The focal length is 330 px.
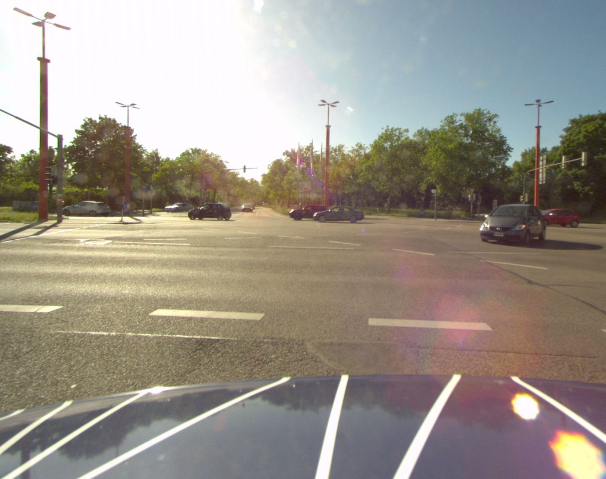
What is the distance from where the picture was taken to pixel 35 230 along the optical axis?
17.7 m

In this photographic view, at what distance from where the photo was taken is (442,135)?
5241 centimetres

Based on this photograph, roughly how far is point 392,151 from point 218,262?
154 feet

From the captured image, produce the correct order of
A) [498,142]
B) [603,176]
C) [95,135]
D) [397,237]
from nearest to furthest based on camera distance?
1. [397,237]
2. [603,176]
3. [498,142]
4. [95,135]

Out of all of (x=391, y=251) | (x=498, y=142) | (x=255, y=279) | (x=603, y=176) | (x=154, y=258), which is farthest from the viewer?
(x=498, y=142)

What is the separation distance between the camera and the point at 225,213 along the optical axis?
1152 inches

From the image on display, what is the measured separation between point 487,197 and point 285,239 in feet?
163

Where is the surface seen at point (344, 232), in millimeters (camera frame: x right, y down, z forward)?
(2280, -368, 17207)

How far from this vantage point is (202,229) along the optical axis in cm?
1926

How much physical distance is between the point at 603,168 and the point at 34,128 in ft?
160

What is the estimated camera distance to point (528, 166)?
70.0m

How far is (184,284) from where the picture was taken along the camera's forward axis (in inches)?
282

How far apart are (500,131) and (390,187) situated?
22149 mm

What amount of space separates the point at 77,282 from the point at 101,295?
1.58 meters

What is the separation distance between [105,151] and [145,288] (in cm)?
5658

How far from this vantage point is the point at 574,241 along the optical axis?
14.5 metres

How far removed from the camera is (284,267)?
28.9ft

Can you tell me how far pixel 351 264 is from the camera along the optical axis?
9229mm

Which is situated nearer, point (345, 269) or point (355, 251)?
point (345, 269)

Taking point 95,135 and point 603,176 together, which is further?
point 95,135

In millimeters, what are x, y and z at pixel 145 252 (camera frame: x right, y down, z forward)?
(-4892, 371, 11422)

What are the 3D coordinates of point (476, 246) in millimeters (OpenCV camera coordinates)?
(7176, 290, 12873)

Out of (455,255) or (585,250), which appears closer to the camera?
(455,255)
